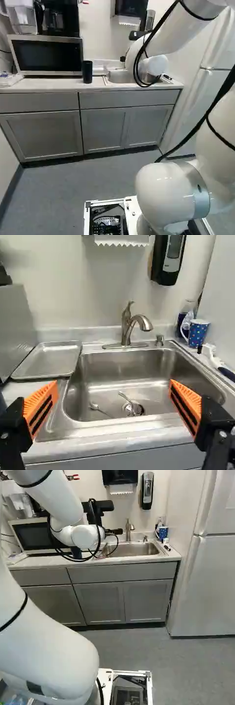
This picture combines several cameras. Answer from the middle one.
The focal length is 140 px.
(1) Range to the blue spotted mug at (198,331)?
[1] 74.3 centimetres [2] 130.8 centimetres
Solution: [1] 74.3 centimetres
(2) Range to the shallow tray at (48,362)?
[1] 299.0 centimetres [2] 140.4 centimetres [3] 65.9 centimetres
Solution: [3] 65.9 centimetres
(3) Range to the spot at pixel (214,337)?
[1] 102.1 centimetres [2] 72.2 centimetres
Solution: [2] 72.2 centimetres
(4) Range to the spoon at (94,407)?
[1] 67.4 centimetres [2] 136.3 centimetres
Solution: [1] 67.4 centimetres
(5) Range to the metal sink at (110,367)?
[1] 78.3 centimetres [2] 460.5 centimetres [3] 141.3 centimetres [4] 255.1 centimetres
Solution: [1] 78.3 centimetres
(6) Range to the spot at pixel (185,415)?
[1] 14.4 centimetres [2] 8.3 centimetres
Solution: [1] 14.4 centimetres
